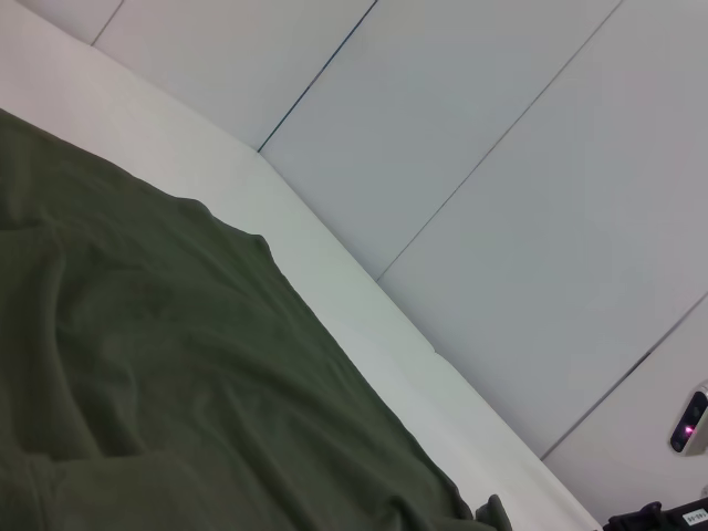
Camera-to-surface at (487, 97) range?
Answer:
Maybe 108.0 centimeters.
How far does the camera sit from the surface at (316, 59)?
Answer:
122.8 centimeters or so.
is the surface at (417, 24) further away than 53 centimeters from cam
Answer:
Yes.
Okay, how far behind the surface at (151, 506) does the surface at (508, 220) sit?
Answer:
About 75.5 centimeters.
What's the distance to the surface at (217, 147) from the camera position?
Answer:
It's about 105.1 centimeters away.
